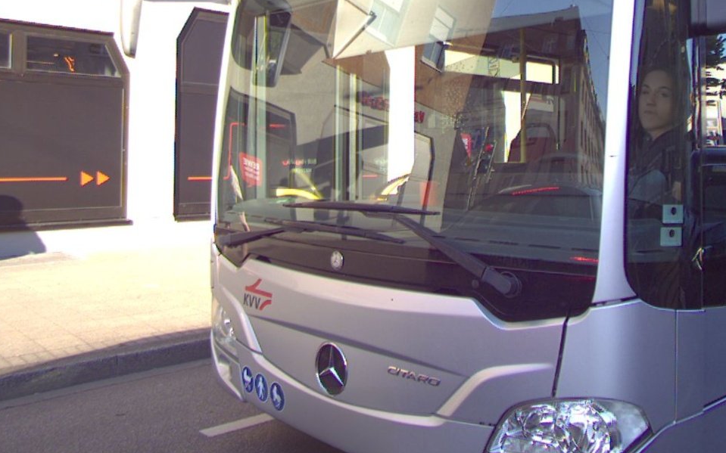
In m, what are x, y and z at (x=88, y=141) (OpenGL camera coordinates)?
(-3.56, 1.06, -9.52)

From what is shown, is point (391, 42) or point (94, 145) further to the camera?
point (94, 145)

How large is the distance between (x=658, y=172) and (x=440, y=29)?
1.05 meters

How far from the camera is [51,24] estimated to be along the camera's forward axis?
898cm

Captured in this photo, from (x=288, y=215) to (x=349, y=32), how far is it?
88 centimetres

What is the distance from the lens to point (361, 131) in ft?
15.7

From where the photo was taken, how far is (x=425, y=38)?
3.09 m

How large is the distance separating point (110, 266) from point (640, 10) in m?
7.13

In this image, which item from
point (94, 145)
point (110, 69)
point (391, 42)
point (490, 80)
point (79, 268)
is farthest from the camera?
point (110, 69)

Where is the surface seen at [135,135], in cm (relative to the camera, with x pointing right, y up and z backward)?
(-293, 111, -945)

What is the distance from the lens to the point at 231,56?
3.97 m

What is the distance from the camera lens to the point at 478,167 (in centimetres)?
335

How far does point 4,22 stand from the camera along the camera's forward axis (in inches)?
338

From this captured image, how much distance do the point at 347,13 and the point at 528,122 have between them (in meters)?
1.65

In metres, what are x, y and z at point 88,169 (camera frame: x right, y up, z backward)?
(-3.56, 0.70, -9.55)

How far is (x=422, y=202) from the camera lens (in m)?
3.25

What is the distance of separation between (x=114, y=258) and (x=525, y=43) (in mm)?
5464

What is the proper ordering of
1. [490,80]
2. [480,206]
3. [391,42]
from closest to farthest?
[480,206] < [391,42] < [490,80]

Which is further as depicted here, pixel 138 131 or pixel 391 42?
pixel 138 131

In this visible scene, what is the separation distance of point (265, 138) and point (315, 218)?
103 centimetres

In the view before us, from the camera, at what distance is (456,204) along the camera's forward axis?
309cm

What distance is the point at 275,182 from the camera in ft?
14.0
